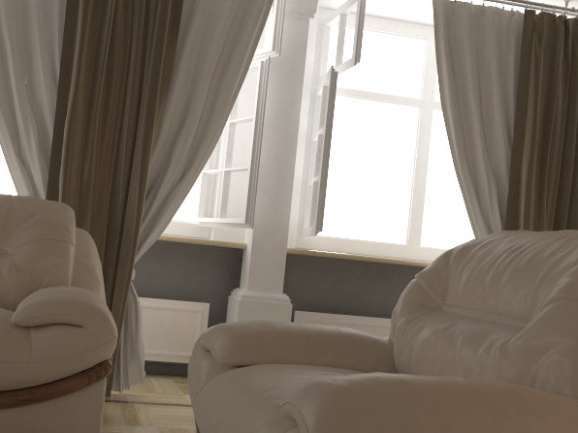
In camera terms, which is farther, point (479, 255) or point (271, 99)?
point (271, 99)

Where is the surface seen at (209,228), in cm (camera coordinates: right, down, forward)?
(-47, 7, 513)

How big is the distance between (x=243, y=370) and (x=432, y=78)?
369 cm

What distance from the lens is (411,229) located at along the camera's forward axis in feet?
17.9

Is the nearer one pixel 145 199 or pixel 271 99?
pixel 145 199

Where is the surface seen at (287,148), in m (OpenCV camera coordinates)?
(-0.01, -0.37, 4.76)

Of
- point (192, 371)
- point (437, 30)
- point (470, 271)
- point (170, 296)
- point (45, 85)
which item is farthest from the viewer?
point (170, 296)

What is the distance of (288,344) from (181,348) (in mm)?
2582

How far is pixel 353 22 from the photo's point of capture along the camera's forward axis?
5.38m

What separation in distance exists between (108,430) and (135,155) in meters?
1.38

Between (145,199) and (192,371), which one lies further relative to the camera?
(145,199)

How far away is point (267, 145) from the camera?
473 centimetres

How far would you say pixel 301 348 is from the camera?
7.77ft

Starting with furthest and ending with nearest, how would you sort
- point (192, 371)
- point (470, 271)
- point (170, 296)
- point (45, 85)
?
point (170, 296) → point (45, 85) → point (192, 371) → point (470, 271)

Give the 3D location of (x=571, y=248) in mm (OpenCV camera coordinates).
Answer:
(639, 73, 1976)

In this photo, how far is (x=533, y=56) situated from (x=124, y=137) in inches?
87.1

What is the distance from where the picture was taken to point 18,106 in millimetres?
4024

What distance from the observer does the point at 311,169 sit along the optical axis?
5.24 metres

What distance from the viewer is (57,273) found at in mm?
3282

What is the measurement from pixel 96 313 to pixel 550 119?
2.88 metres

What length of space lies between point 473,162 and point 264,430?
3.24 m

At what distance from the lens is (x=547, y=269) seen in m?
1.97

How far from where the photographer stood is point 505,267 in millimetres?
2136
